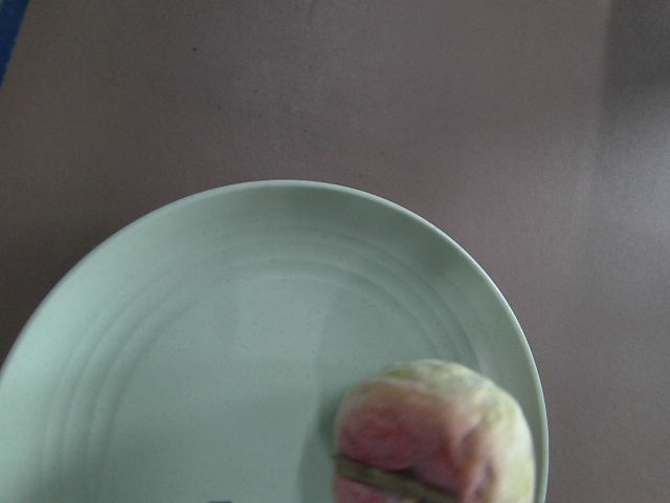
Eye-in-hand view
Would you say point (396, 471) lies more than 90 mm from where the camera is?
Yes.
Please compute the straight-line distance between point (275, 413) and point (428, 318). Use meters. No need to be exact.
Approx. 0.08 m.
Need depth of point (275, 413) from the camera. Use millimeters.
Approx. 214 mm.
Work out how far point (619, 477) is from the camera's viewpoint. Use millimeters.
Approx. 260 mm.
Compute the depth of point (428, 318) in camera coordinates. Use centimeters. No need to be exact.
Approx. 23 cm.
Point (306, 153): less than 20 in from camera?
Yes.
